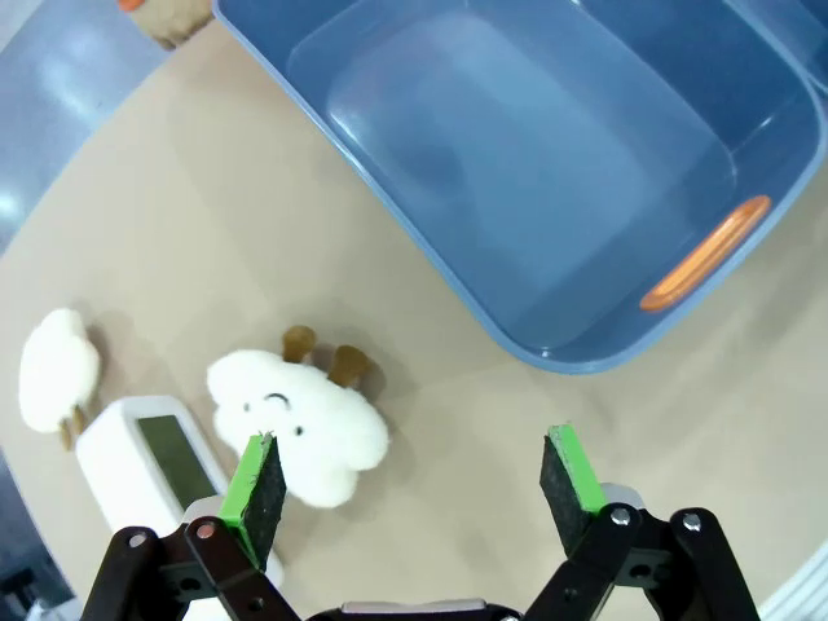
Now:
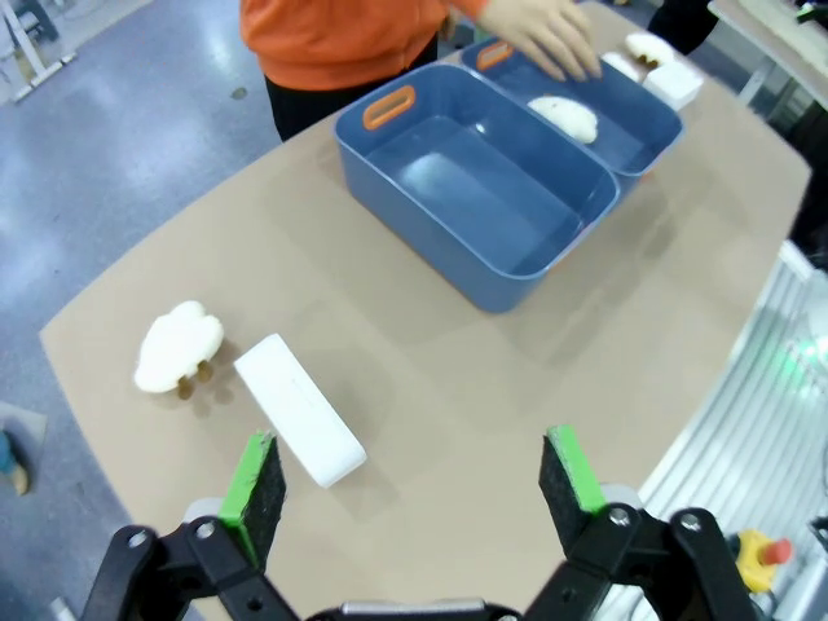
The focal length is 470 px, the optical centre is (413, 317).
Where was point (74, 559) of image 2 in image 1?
hidden
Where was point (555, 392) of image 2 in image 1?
hidden
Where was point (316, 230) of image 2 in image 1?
[237, 168]
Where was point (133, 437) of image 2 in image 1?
[41, 471]
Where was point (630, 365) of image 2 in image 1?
[764, 463]
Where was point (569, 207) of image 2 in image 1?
[716, 133]
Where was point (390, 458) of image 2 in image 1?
[323, 576]
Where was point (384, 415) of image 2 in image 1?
[318, 515]
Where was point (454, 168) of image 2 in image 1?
[494, 38]
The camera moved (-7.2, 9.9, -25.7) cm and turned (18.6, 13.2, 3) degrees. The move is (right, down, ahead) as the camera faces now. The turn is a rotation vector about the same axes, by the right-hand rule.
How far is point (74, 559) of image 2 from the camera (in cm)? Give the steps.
Match in image 1: hidden, so can't triangulate
Estimated depth ≈ 102.3 cm
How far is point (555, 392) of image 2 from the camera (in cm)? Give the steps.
Match in image 1: hidden, so can't triangulate
Estimated depth ≈ 46.4 cm
